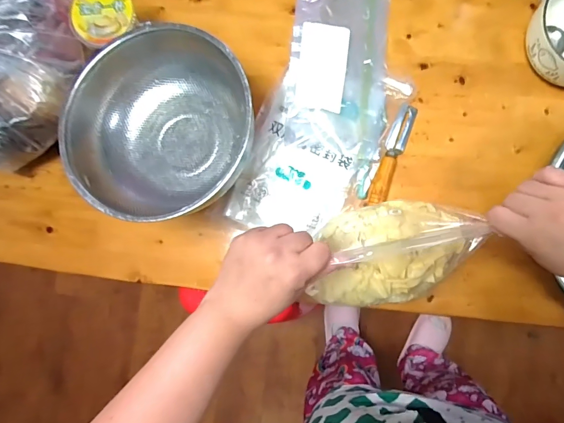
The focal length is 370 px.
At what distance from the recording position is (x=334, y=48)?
0.557 meters

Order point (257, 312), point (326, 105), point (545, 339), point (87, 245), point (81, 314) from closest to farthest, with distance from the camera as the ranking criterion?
1. point (257, 312)
2. point (326, 105)
3. point (87, 245)
4. point (545, 339)
5. point (81, 314)

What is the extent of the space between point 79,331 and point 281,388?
82.7cm

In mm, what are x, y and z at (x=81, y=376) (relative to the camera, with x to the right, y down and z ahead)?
(-785, 656, 1536)

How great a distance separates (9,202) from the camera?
660 mm

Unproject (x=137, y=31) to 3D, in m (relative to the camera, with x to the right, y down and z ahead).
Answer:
(-0.180, -0.228, 0.498)

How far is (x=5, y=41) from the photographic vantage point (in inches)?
21.75

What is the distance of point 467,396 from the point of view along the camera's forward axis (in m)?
0.769

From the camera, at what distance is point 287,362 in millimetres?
1361

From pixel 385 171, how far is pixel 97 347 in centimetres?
146.2

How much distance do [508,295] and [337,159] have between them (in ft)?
1.099

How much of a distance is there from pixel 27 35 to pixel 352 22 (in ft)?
1.494

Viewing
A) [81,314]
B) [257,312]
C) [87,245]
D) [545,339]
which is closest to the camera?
[257,312]

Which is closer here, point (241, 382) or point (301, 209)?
point (301, 209)

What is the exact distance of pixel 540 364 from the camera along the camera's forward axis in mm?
1186

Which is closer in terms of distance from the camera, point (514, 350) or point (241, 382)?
point (514, 350)

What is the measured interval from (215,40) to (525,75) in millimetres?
459

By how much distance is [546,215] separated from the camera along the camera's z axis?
0.298m

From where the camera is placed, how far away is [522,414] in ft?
3.826

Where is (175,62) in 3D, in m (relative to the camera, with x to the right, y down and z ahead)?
(-0.145, -0.207, 0.541)

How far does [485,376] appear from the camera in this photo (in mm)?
1184

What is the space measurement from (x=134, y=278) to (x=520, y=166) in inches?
24.80
